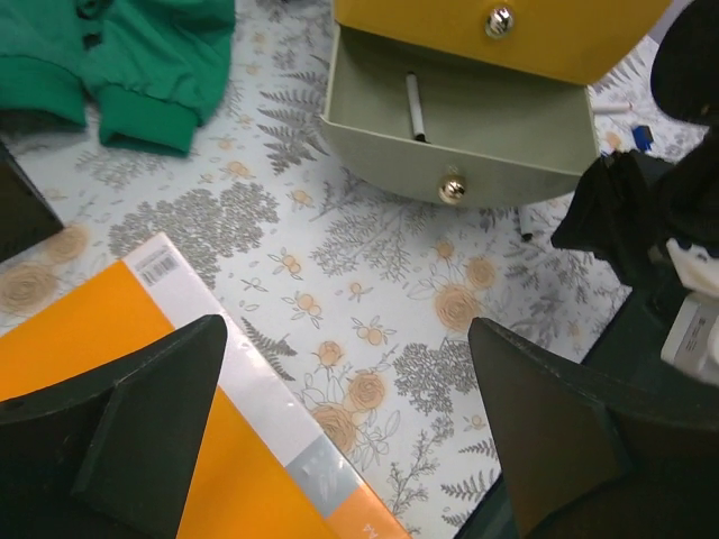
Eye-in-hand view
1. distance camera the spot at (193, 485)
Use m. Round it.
About 0.27 m.
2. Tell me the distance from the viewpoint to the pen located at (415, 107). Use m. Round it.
About 0.39 m.
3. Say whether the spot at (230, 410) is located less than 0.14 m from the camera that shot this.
Nope.
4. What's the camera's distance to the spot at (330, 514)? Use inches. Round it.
About 11 in.
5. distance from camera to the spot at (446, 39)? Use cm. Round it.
About 32 cm.
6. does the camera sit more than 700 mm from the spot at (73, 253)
Nope.
